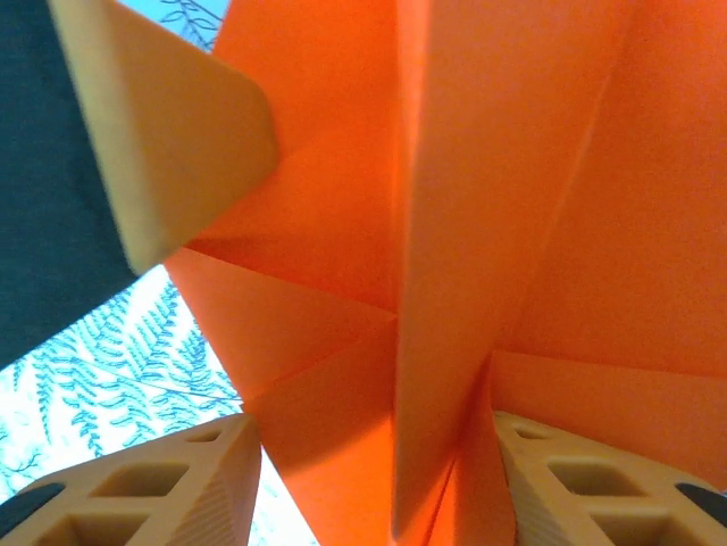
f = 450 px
The estimated depth of pixel (491, 456) from the camera is 83mm.
The camera is separated from pixel (335, 264) by 91mm.
Relative to the camera, pixel (691, 428) sits at a depth of 70mm.
The distance between the lens and pixel (516, 327) is 86mm.
The depth of pixel (80, 391) is 172mm.
Looking at pixel (50, 83) and pixel (561, 412), the camera sits closer to pixel (50, 83).
Straight-line distance, pixel (80, 391) to pixel (691, 428): 193mm.
The segment joining pixel (516, 327) and pixel (491, 456) has a length of 25mm.
